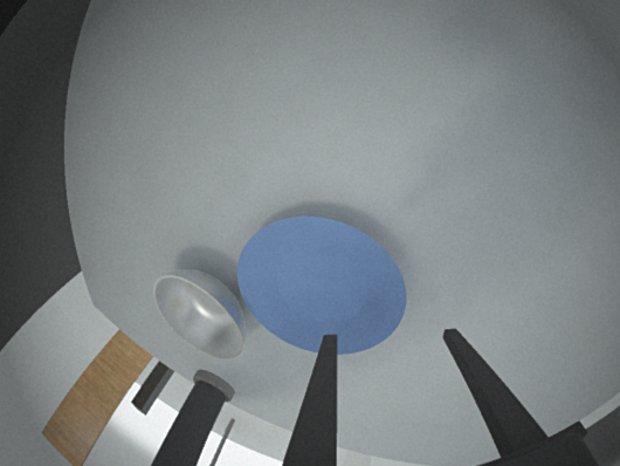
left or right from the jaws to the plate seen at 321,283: Left.
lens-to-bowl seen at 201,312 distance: 29 centimeters.
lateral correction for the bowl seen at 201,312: Left.
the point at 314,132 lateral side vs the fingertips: Left.
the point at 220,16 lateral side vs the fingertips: Left.
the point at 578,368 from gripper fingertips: 42 centimeters.
